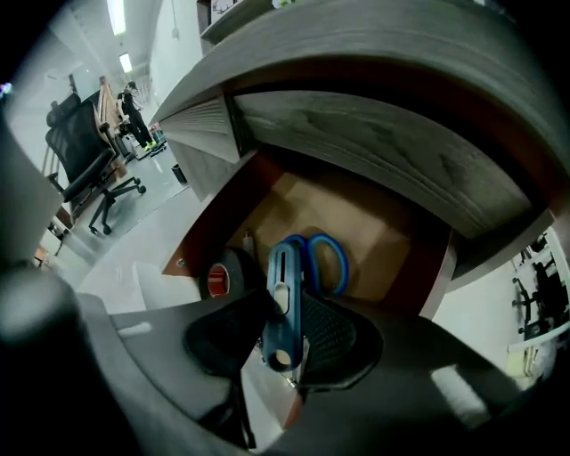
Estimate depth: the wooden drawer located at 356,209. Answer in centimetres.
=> The camera is 13.0 cm from the wooden drawer located at 356,209.
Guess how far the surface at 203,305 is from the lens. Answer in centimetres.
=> Approximately 5.8 cm.
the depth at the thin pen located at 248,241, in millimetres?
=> The depth is 148 mm.
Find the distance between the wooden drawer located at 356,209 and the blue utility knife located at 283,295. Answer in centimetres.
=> Somewhere around 10.9 cm.
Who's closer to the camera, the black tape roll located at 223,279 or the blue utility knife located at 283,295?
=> The blue utility knife is closest.
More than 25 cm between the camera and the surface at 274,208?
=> no
